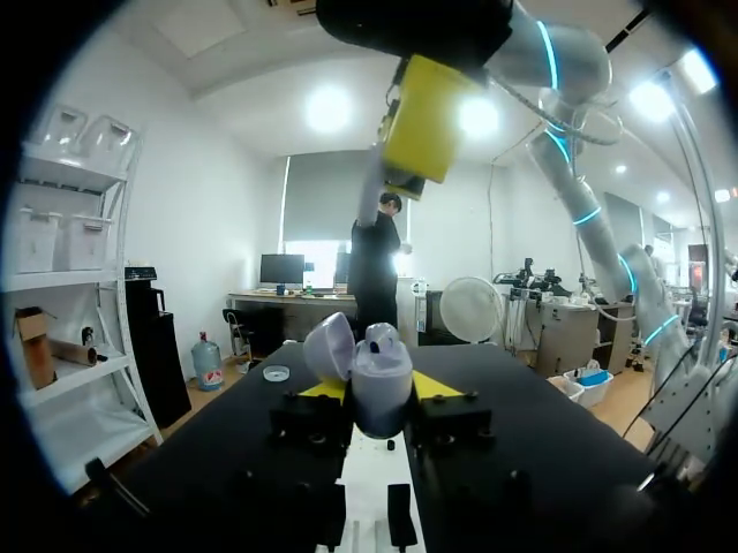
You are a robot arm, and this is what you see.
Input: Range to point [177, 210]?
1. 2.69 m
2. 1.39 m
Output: 2
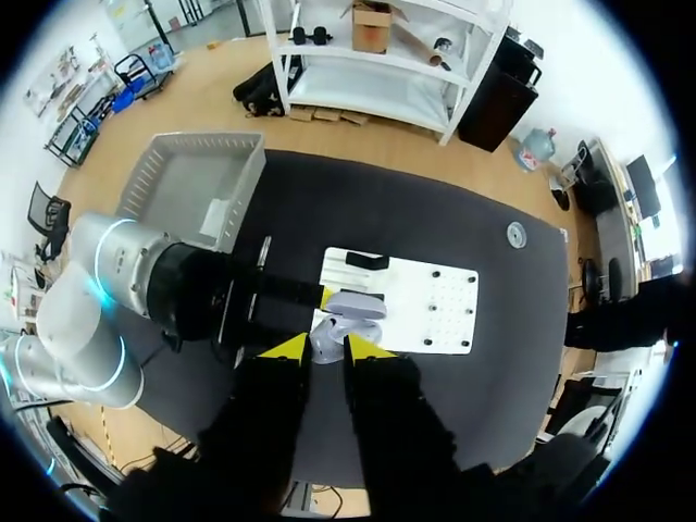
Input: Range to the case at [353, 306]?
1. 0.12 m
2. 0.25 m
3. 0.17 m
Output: 3
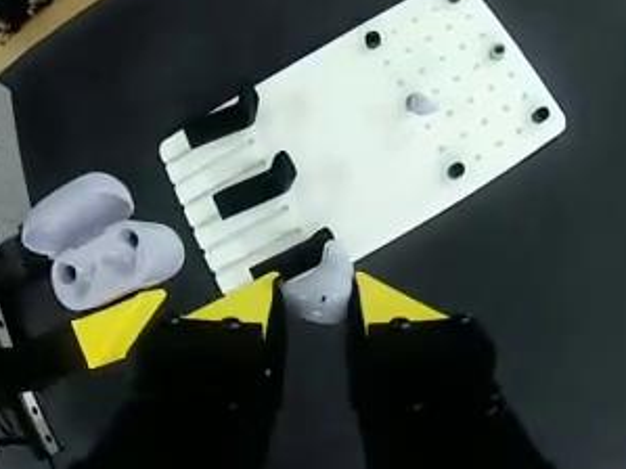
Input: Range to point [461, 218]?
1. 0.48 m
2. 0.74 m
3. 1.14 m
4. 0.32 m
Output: 4
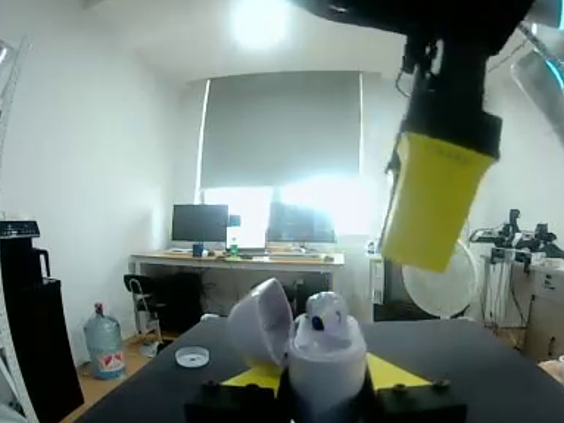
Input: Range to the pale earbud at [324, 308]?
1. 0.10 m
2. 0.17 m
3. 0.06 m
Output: 1
